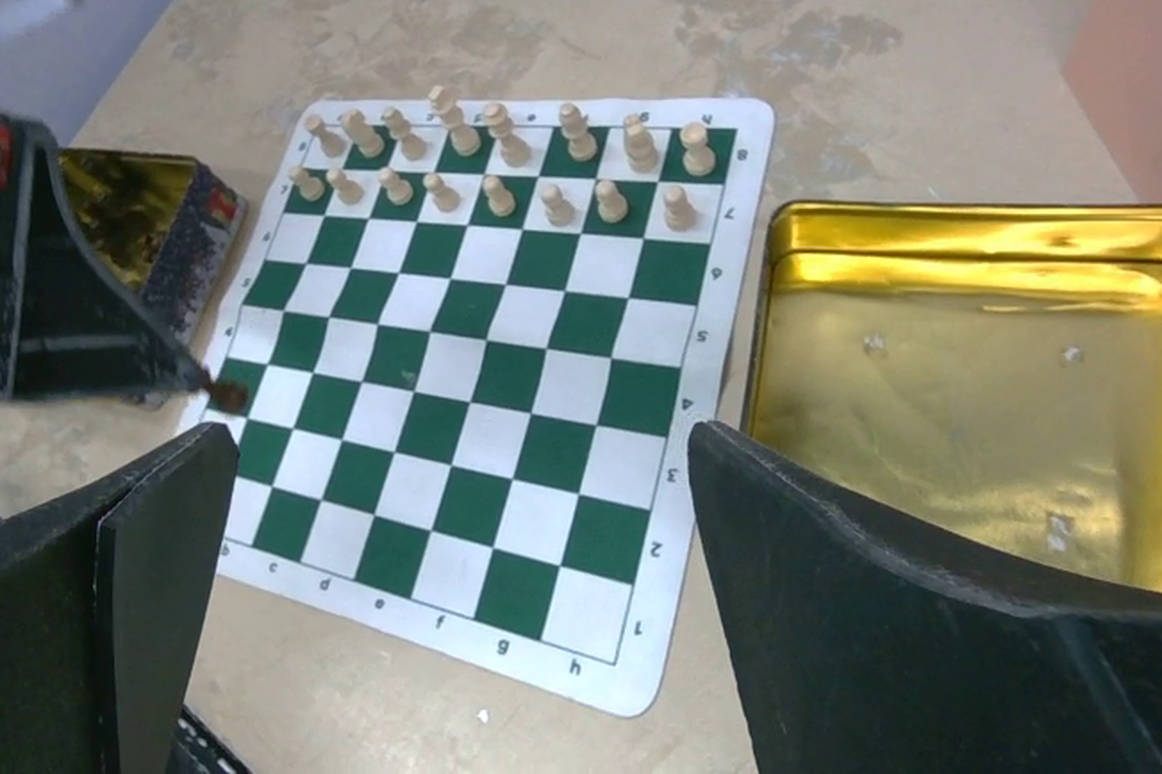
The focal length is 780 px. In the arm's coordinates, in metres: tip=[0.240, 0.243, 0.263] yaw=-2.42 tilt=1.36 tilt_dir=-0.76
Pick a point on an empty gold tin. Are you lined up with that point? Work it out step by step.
Empty gold tin: at (984, 391)
Going straight down, the gripper lands at: (676, 606)
Offset right in the image ≈ 0.145 m
Offset up in the image ≈ 0.083 m
Image right, in the arm's axes = (cos(yaw), sin(yaw)) = (cos(-2.42), sin(-2.42)) = (-0.751, -0.661)
Image up, in the arm's axes = (-sin(yaw), cos(yaw)) = (0.661, -0.751)
Move = offset right * image right + offset up * image up = 0.145 * (-0.751, -0.661) + 0.083 * (0.661, -0.751) = (-0.054, -0.158) m
Target = tip + move = (0.240, 0.243) + (-0.054, -0.158) = (0.186, 0.085) m
Length of the move = sqrt((-0.054)^2 + (-0.158)^2) = 0.167 m
Lined up (within 0.02 m)? 0.167 >= 0.02, so no
